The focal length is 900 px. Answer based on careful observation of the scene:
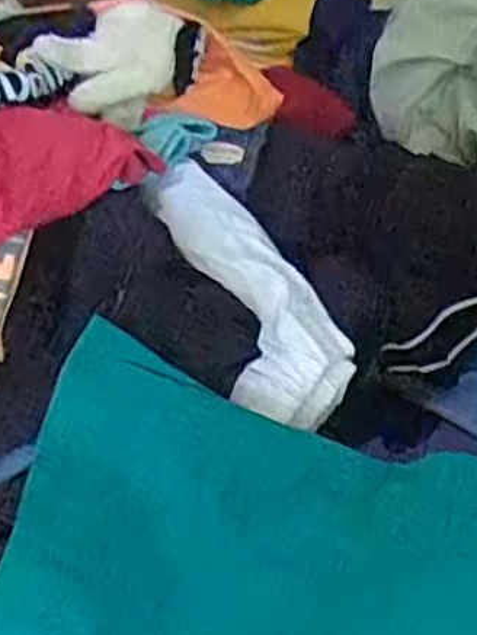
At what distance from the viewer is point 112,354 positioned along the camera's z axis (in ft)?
1.740

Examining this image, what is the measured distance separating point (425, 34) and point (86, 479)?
535 millimetres

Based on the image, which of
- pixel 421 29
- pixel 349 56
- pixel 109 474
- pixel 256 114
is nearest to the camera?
pixel 109 474

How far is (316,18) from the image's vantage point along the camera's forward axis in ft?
3.569

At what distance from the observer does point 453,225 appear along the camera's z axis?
2.520ft

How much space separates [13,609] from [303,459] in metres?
0.187

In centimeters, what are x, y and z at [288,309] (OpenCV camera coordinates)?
(3.4, -0.5, 61.0)

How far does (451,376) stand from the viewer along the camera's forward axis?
72.8 centimetres

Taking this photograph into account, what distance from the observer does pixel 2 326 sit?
1.825 feet

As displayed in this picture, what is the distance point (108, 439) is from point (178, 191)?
0.621 ft

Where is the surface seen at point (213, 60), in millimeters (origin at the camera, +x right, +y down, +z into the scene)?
(-19, -199, 702)

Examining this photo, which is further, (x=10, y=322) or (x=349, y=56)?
(x=349, y=56)

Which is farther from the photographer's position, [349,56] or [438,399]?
[349,56]

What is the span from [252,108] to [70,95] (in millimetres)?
139

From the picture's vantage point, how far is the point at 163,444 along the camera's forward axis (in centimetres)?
53.5

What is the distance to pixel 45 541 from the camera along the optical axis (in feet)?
1.719

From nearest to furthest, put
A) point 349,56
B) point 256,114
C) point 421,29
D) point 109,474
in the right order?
point 109,474 → point 256,114 → point 421,29 → point 349,56

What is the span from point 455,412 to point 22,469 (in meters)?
0.345

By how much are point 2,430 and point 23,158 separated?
0.172 m

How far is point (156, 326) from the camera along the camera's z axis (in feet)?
1.832

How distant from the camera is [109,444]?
1.740 ft

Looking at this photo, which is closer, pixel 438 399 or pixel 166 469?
pixel 166 469

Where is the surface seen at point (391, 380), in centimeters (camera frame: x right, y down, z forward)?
(12.3, 5.1, 71.5)
